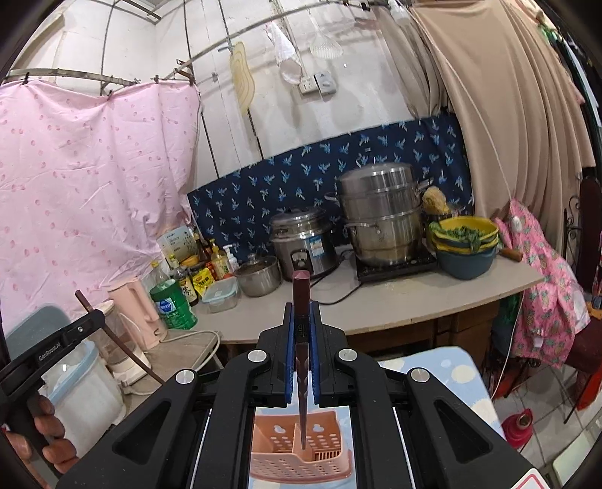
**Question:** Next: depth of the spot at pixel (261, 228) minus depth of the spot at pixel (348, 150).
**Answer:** By about 24.4 cm.

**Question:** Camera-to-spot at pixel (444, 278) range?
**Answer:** It's roughly 64.7 cm from the lens.

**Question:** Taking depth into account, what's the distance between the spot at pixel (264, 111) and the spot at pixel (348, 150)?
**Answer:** My estimate is 50.4 cm.

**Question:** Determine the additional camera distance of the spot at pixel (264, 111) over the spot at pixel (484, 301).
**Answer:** 56.8 cm, approximately.

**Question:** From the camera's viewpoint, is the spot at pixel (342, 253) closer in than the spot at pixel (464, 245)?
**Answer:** no

